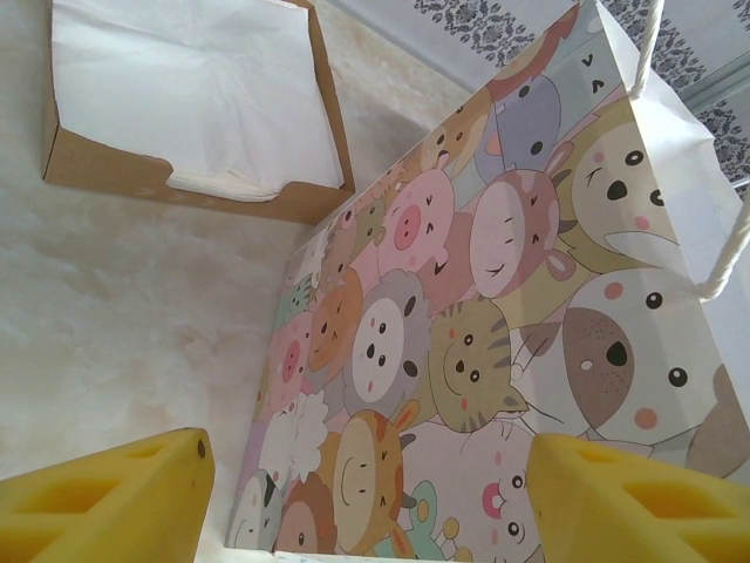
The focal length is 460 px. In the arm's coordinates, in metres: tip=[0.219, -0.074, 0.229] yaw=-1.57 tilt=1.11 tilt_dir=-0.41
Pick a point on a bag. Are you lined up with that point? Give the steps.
Bag: at (500, 296)
Where the gripper would land, going straight down: (112, 504)
Offset right in the picture ≈ 0.069 m
Offset up in the picture ≈ 0.064 m
Picture right, in the arm's axes = (cos(yaw), sin(yaw)) = (cos(-1.57), sin(-1.57)) = (0.001, -1.000)
Picture up, in the arm's axes = (-sin(yaw), cos(yaw)) = (1.000, 0.001)
Move = offset right × picture right + offset up × picture up = 0.069 × (0.001, -1.000) + 0.064 × (1.000, 0.001) = (0.064, -0.069) m
Goal = tip + move = (0.219, -0.074) + (0.064, -0.069) = (0.283, -0.143) m
Length of the move = √(0.064² + (-0.069)²) = 0.094 m
Lined up (within 0.02 m)? 0.094 ≥ 0.02, so no
